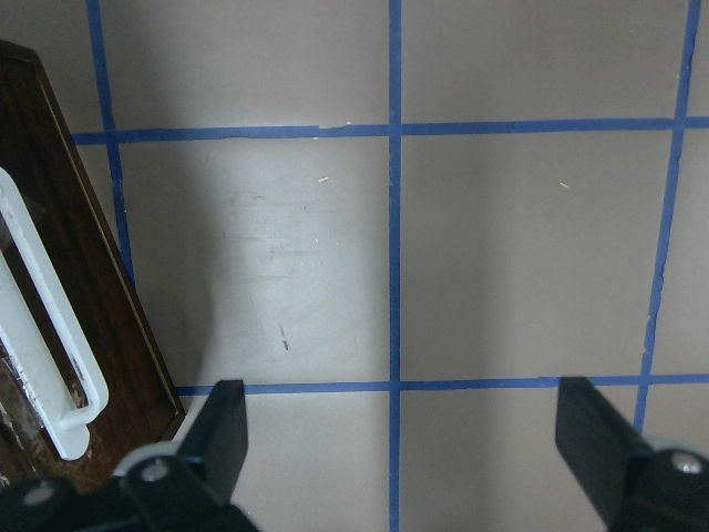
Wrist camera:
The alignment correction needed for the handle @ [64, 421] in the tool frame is 19.6 centimetres to the left and 8.8 centimetres down.
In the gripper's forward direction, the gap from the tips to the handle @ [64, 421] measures 13.6 centimetres.
